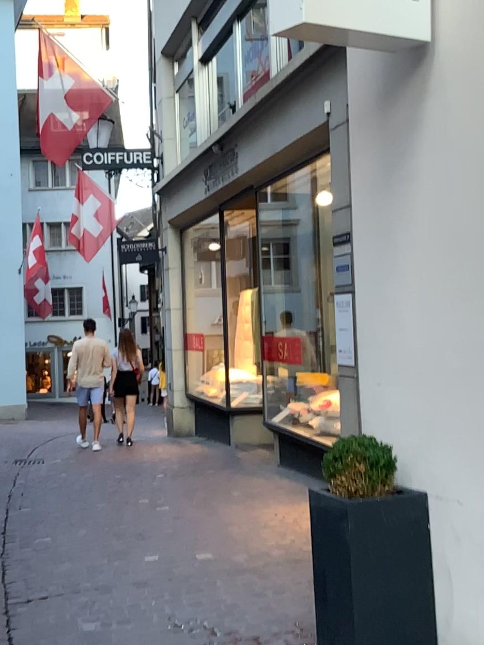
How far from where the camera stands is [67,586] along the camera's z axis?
15.7ft

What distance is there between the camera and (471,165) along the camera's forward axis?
322 centimetres

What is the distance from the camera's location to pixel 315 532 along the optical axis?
355 centimetres

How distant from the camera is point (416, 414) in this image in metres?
3.61

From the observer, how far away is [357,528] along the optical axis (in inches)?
136

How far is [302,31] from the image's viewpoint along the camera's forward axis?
10.4ft

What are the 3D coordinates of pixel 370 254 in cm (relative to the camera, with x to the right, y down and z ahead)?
(55, -29, 387)

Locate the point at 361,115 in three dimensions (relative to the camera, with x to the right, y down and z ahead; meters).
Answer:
(0.51, -0.89, 3.86)

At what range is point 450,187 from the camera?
3332mm

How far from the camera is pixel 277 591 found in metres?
4.58

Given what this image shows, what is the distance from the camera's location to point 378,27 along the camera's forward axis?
3.23 meters
